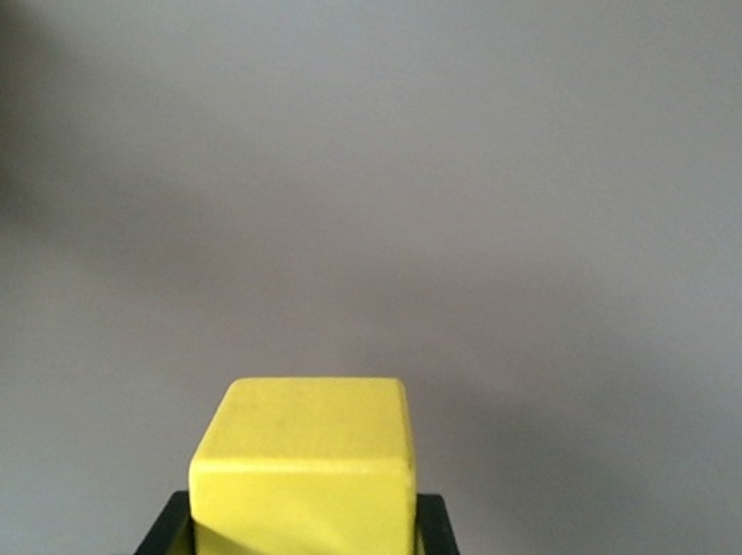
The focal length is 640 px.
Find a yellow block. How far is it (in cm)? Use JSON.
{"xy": [305, 509], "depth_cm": 13.9}
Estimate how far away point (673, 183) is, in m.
0.320
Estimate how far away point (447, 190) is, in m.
0.339
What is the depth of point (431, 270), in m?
0.351
